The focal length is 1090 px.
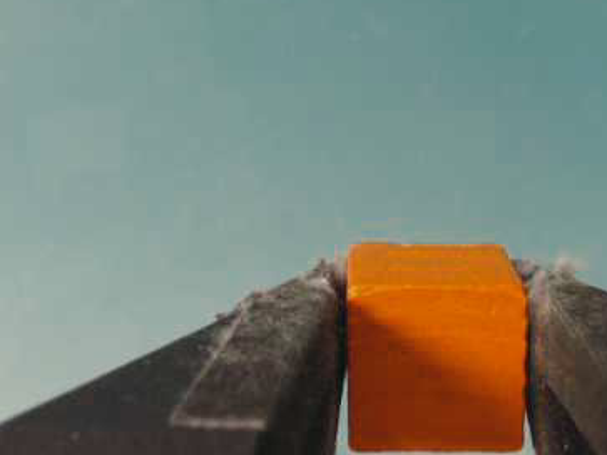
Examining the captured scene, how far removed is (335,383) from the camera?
131mm

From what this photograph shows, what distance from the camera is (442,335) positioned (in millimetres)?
132

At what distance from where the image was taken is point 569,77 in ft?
1.10

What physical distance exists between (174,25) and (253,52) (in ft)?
0.08

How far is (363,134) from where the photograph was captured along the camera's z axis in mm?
335

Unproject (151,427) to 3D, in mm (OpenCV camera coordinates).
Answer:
(-13, 17, 91)

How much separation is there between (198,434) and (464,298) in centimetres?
5.1

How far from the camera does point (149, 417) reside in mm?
93

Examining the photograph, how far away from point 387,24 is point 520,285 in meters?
0.21

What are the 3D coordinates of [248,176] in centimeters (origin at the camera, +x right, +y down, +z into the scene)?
(-1.7, -1.6, 33.6)

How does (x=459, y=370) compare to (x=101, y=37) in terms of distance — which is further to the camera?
(x=101, y=37)

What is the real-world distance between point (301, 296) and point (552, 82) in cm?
22.1

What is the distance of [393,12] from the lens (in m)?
0.33

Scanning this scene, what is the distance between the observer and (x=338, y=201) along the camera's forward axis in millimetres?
339

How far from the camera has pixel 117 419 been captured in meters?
0.09

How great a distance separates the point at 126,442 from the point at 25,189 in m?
0.26

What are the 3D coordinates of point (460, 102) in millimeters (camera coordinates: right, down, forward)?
(49, -39, 334)

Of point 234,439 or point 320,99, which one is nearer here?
point 234,439

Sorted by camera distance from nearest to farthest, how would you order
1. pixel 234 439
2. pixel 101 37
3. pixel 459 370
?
pixel 234 439 < pixel 459 370 < pixel 101 37

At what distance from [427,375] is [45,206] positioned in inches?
8.78

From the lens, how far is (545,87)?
335mm

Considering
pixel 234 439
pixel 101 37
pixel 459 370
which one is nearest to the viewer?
pixel 234 439

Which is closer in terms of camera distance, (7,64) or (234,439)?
(234,439)
